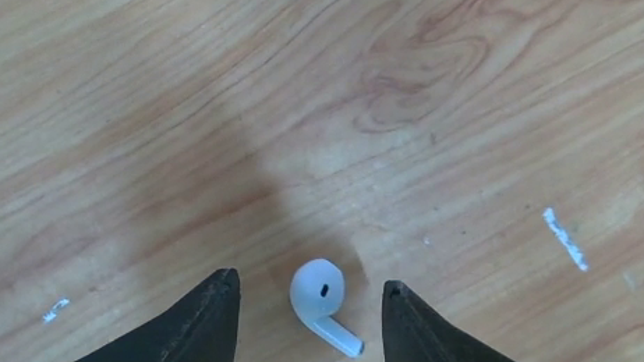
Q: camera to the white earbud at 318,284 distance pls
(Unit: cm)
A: About 15.4 centimeters.
